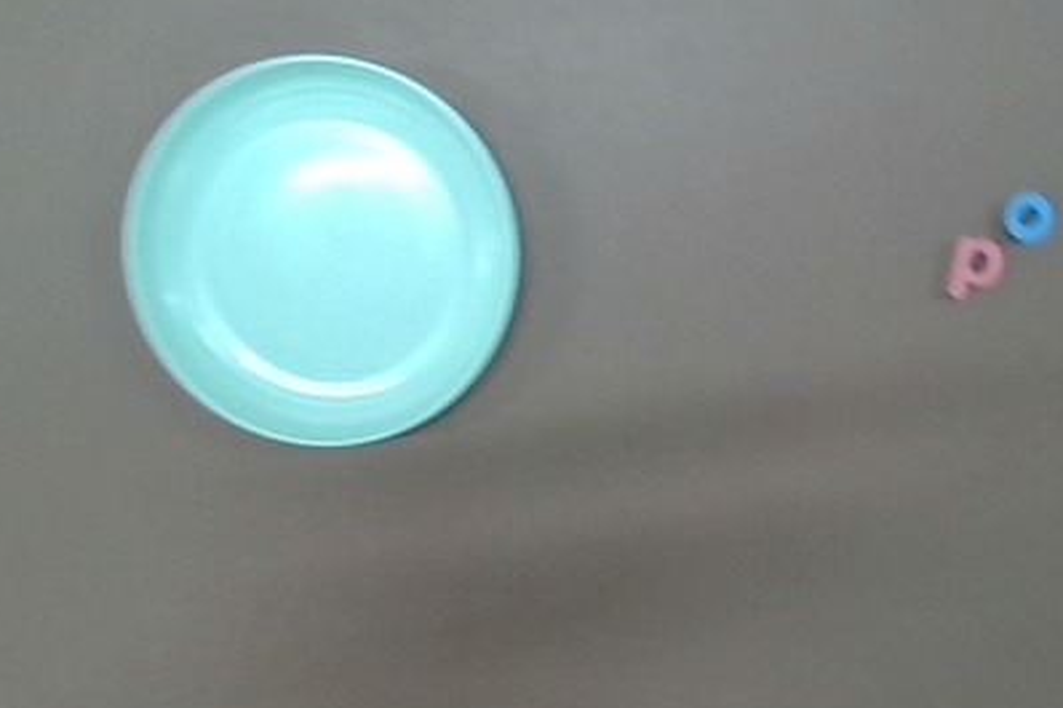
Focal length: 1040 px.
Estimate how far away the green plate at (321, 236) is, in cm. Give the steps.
True span ≈ 20.0 cm
Edge pixels: (124, 251), (516, 251)
Span in pixels = 516 - 124 = 392 px
Distance = focal length * true span / span in pixels = 1040 * 20.0 / 392 = 53.1 cm
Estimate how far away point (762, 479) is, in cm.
56.6
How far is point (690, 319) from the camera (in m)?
0.553
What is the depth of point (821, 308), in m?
0.552
